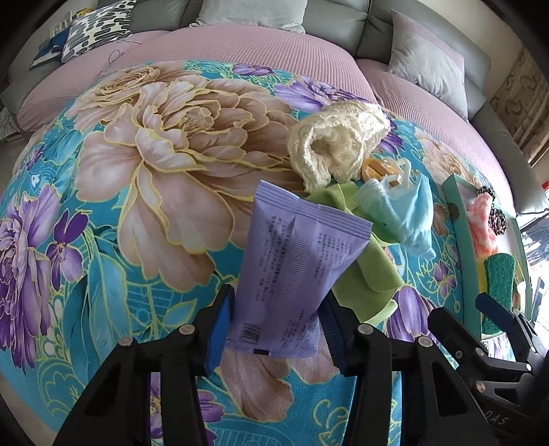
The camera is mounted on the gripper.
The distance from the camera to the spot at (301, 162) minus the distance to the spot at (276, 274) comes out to 0.04 m.
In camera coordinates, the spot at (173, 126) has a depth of 0.18 m.
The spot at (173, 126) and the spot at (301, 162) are 0.15 m apart.
